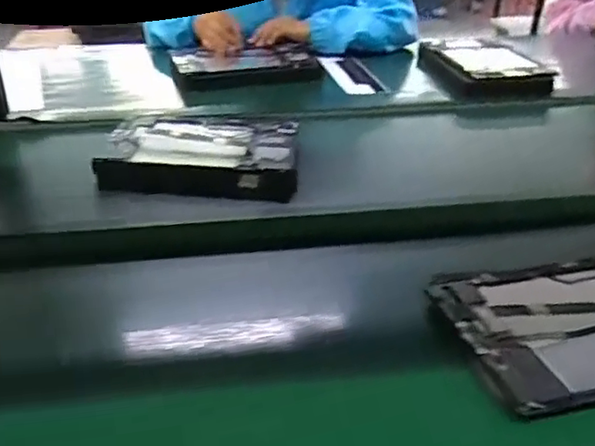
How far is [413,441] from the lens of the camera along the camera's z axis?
50.3 centimetres

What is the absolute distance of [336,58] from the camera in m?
1.06

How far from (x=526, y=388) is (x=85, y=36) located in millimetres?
2578

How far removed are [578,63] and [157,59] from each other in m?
0.90

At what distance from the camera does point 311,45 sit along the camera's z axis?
1050 mm

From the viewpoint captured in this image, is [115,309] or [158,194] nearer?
[158,194]

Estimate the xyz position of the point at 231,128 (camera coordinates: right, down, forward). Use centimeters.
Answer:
(-8.5, -12.1, 77.4)

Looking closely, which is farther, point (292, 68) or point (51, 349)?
point (292, 68)

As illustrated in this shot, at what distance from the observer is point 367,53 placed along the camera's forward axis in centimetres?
110.1

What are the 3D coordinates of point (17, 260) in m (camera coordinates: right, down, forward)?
(-0.378, 0.050, 0.800)

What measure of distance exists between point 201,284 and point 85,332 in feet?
0.69

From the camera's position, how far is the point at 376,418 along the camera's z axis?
508 millimetres

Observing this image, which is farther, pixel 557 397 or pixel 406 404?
pixel 406 404

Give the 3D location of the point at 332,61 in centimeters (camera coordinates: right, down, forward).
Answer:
(6.0, -27.6, 104.1)

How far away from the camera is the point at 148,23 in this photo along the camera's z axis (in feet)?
3.46

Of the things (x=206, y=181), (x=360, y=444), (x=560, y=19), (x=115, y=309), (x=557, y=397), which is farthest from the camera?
(x=560, y=19)

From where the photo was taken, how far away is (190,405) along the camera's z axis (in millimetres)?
498

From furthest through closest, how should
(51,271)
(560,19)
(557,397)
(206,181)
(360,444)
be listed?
(560,19)
(51,271)
(206,181)
(360,444)
(557,397)

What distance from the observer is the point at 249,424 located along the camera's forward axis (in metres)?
0.50

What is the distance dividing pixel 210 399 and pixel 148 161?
31.0 centimetres

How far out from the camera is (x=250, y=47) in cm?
104.3

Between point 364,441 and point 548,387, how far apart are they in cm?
14.9
